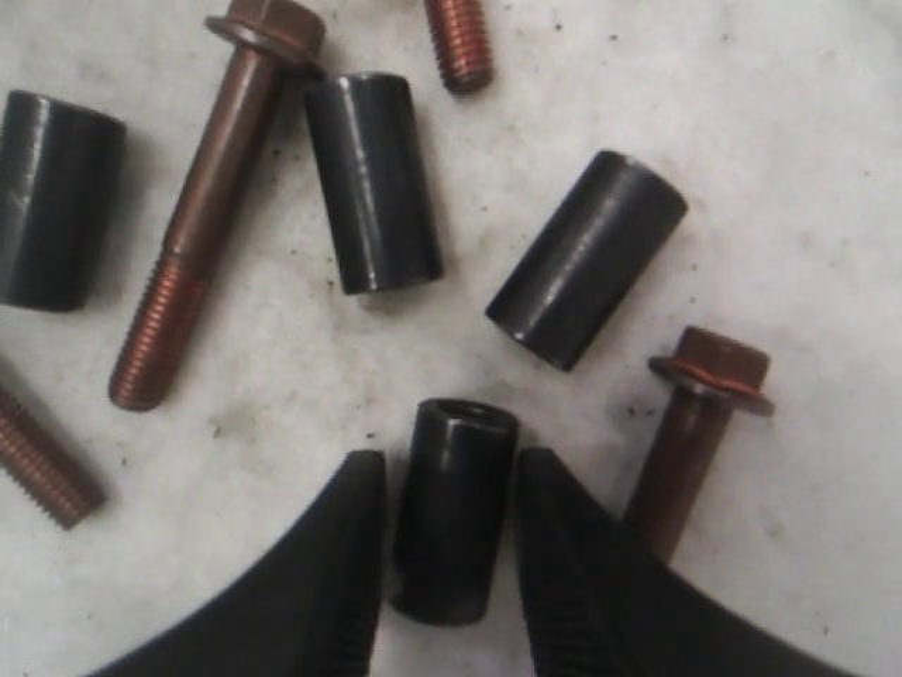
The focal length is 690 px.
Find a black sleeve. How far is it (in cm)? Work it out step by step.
Location: (451, 515)
Edge pixels: (429, 624), (473, 401)
Size in the image = √((473 - 429)² + (624 - 401)²) = 227 px
Physical size ≈ 3.6 cm
Depth = focal length · physical size / size in the image = 690 · 3.6 / 227 = 10.9 cm
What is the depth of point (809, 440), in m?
0.124
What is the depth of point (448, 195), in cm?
12.2
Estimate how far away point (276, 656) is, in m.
0.061
